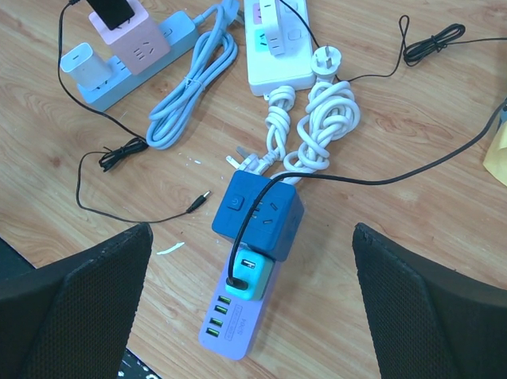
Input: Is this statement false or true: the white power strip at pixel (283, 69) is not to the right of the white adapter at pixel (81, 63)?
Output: False.
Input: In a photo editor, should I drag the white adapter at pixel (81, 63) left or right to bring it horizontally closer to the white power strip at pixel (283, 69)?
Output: Right.
